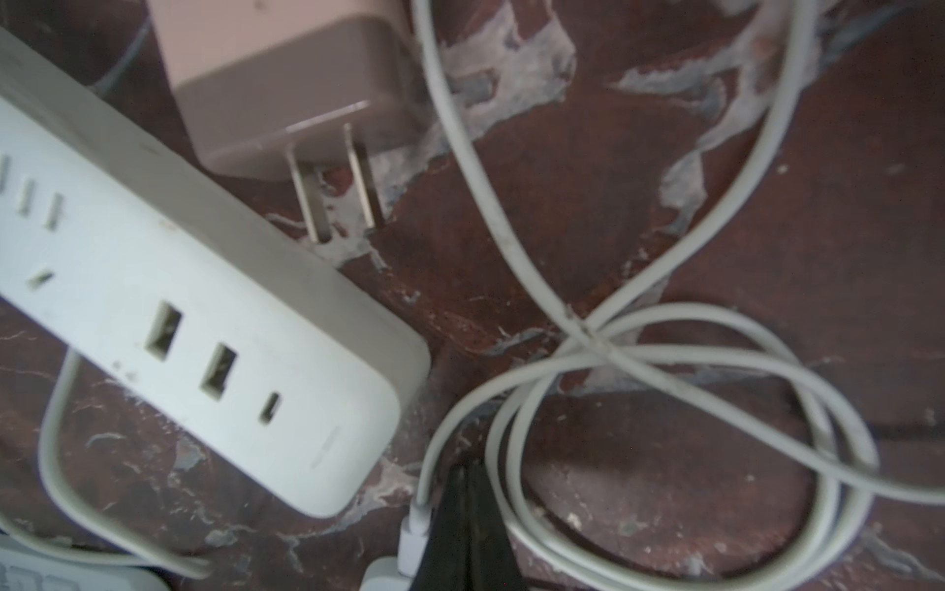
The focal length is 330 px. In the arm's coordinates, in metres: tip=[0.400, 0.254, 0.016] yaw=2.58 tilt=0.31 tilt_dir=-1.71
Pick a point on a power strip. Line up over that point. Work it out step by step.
Power strip: at (149, 269)
Going straight down, the gripper lands at: (467, 474)
Gap right in the picture ≈ -0.062 m
Gap up in the picture ≈ 0.058 m
Picture right, in the arm's axes = (cos(yaw), sin(yaw)) = (cos(2.58), sin(2.58)) = (-0.846, 0.533)
Picture up, in the arm's axes = (-sin(yaw), cos(yaw)) = (-0.533, -0.846)
Move = gap right × picture right + gap up × picture up = -0.062 × (-0.846, 0.533) + 0.058 × (-0.533, -0.846) = (0.022, -0.082) m
Goal = tip + move = (0.400, 0.254) + (0.022, -0.082) = (0.422, 0.172) m
Distance to move = √(0.022² + (-0.082)²) = 0.085 m
Lined up to begin with (within 0.02 m)? 0.085 ≥ 0.02, so no
